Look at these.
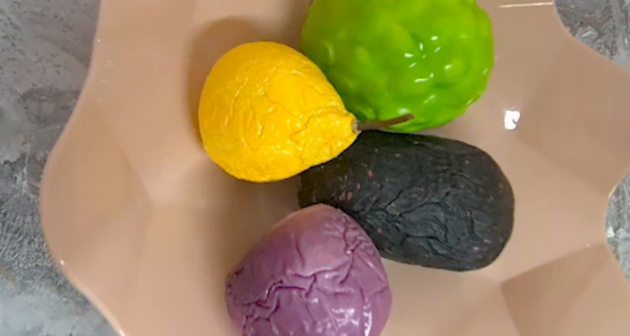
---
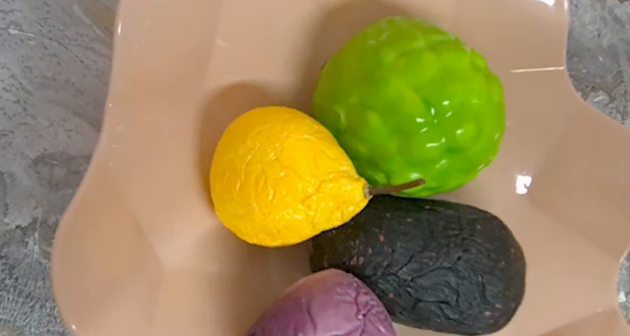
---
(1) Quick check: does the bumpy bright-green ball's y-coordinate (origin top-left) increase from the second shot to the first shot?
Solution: no
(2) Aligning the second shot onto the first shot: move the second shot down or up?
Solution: up
